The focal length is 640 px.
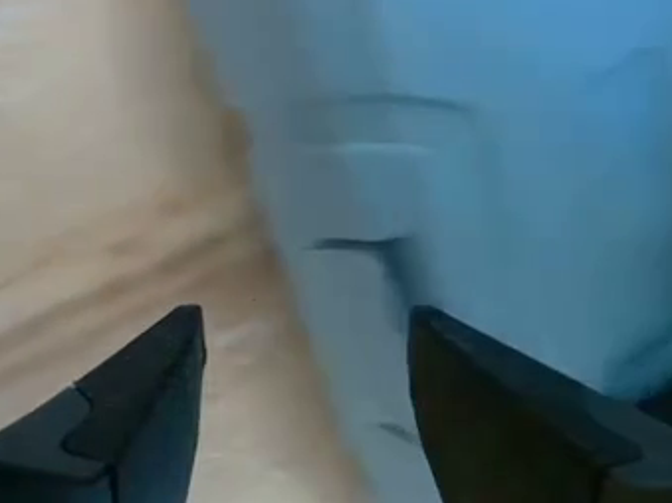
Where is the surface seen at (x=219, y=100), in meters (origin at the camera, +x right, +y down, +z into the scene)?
(-0.027, -0.034, 0.142)

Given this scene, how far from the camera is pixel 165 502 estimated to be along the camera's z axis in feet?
0.248

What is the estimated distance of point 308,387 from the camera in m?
0.168

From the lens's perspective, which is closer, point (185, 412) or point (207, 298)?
point (185, 412)

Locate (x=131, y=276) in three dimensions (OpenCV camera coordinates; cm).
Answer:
(-4.5, 0.6, 13.7)

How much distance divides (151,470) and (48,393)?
74 mm

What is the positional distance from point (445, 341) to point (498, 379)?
0.013m

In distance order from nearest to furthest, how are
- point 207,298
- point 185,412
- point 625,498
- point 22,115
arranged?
point 625,498 < point 185,412 < point 22,115 < point 207,298

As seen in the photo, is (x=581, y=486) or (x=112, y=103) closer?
(x=581, y=486)

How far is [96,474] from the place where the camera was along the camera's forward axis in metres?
0.052

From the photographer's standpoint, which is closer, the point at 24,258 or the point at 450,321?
the point at 450,321

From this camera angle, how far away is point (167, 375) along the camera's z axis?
0.243 feet

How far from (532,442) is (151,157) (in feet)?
0.318

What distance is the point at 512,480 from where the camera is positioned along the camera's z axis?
0.074m

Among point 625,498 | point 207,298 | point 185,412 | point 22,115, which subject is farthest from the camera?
point 207,298

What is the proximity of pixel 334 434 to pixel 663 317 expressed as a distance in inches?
3.26

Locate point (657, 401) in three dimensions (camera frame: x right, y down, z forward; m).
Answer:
(0.070, 0.033, 0.157)

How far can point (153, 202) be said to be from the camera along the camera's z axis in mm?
137

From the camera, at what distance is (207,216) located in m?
0.145

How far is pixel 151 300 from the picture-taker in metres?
0.140

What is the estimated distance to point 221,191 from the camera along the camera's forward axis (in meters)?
0.146

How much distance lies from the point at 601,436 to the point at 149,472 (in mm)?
46

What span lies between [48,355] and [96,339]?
10 millimetres
